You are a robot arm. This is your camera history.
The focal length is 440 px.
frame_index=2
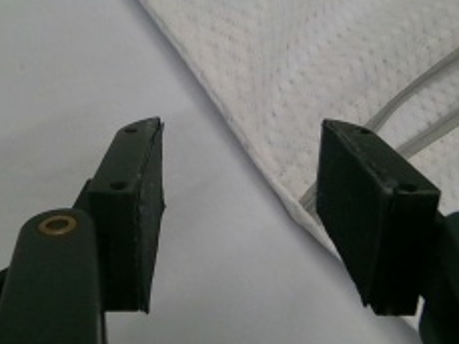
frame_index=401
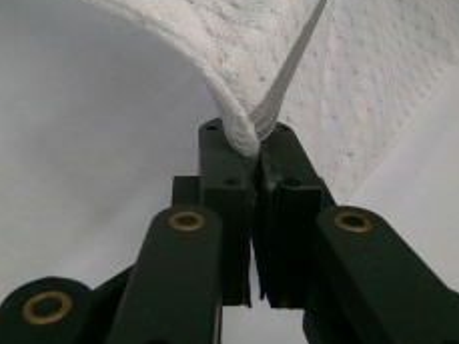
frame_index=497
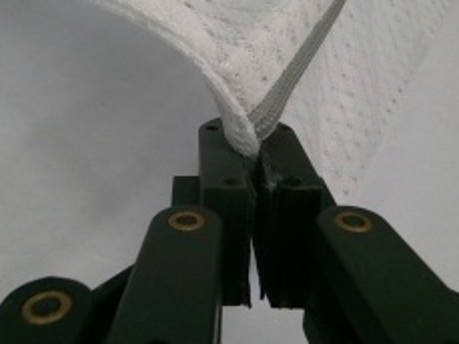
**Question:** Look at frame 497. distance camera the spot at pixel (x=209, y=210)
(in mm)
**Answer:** 77 mm.

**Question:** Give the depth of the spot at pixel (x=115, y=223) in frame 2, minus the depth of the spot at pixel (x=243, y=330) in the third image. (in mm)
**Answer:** -56 mm.

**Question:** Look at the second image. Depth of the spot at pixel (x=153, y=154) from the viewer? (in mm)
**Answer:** 133 mm.

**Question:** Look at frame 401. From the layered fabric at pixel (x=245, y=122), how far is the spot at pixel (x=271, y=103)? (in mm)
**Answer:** 15 mm.

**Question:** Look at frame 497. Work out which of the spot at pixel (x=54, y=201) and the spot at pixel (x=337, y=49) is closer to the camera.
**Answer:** The spot at pixel (x=54, y=201).

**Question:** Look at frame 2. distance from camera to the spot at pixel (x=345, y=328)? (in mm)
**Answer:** 149 mm.

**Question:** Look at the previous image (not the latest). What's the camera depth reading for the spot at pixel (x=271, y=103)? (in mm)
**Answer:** 108 mm.

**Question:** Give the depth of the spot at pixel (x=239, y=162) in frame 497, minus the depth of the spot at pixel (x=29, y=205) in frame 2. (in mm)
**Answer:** -40 mm.

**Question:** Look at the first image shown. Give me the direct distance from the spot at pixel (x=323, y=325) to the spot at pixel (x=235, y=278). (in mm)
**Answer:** 33 mm.

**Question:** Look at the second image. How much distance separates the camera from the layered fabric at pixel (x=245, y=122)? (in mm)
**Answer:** 96 mm.

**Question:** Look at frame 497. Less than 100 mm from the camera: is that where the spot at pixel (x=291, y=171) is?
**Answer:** Yes.

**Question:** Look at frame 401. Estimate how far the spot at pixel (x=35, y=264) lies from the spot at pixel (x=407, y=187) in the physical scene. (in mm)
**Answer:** 137 mm.

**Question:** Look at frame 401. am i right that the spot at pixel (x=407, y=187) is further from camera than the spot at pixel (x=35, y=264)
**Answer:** Yes.

